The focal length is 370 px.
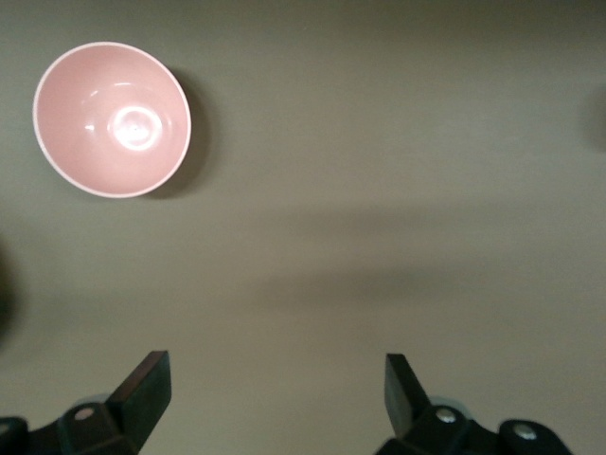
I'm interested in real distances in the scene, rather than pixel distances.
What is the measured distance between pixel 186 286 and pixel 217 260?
0.153 feet

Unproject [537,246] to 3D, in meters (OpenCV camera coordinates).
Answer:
(0.285, 0.022, 0.447)

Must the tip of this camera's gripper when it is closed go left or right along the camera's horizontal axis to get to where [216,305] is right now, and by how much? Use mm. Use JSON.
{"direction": "left", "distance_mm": 91}

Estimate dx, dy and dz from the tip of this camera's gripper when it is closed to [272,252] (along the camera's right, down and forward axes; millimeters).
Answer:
(-26, -33, 248)

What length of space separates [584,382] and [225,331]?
477 millimetres

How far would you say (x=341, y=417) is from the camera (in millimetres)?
455

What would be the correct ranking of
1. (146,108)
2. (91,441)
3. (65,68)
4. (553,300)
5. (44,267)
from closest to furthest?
(91,441) < (65,68) < (146,108) < (44,267) < (553,300)

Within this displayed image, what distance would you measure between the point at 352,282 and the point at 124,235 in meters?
0.259

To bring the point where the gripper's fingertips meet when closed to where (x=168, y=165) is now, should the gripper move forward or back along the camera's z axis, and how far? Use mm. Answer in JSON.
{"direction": "forward", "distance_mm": 195}

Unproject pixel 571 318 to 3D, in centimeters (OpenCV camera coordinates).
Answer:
(34.3, 11.6, 46.8)

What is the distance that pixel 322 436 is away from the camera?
1.500ft

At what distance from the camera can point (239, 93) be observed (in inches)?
15.17

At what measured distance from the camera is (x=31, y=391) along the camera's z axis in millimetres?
413

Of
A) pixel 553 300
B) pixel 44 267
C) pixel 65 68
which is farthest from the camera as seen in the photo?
pixel 553 300

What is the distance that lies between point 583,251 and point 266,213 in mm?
397

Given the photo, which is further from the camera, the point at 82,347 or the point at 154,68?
the point at 82,347

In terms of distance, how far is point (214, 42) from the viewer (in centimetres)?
37.6

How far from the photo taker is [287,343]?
432 mm

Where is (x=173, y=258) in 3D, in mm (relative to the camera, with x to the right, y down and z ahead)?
(-146, 32, 405)

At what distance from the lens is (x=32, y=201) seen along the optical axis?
0.381 m

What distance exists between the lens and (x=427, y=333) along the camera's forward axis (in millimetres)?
448

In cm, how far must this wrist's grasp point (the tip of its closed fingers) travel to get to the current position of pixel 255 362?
29.0

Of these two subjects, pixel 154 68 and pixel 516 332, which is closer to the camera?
pixel 154 68

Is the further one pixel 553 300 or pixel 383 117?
pixel 553 300

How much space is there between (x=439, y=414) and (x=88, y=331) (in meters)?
0.419

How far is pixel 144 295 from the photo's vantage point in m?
0.408

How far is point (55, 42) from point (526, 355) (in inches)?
25.51
